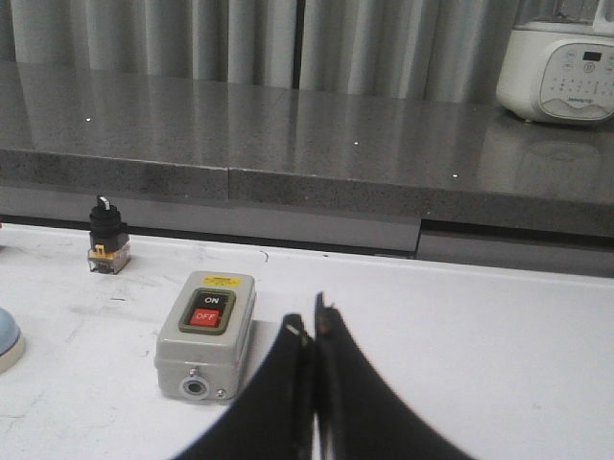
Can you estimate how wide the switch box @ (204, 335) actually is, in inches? 2.7
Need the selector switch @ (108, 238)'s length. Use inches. 2.9
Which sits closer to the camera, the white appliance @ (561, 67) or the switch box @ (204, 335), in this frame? switch box
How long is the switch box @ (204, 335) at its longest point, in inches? 4.1
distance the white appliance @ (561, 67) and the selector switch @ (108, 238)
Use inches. 29.8
